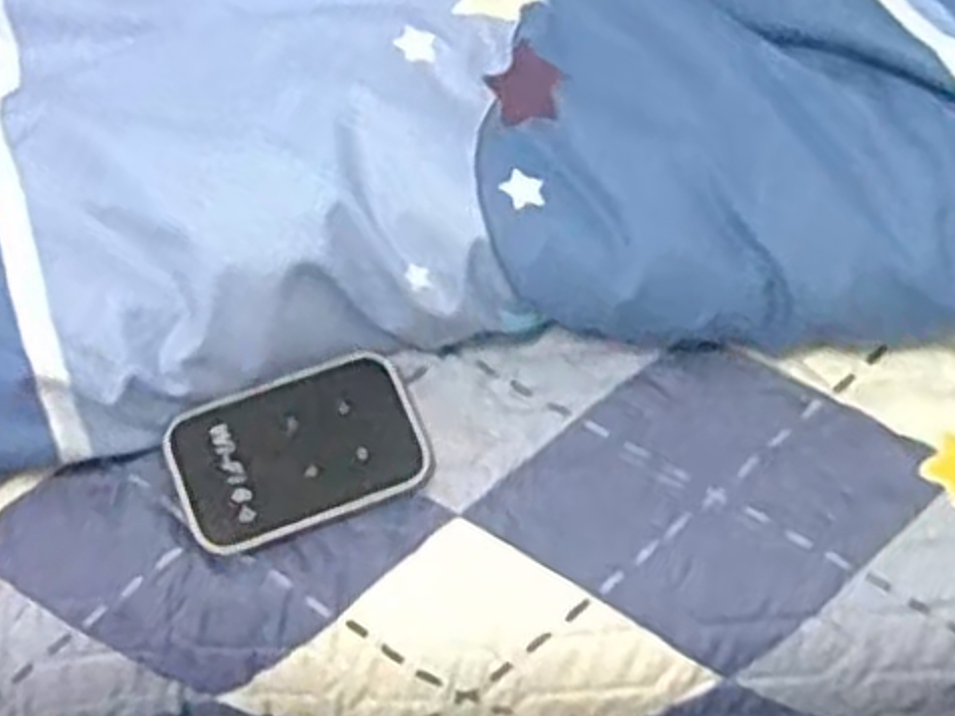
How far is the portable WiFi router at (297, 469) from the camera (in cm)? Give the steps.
Edge pixels: (175, 500), (417, 412)
Actual size ~ 10.2 cm
Size in the image = sqrt((417 - 175)**2 + (500 - 412)**2) = 258 px
Focal length ~ 1350 px
Distance = focal length * actual size / size in the image = 1350 * 10.2 / 258 = 53.4 cm
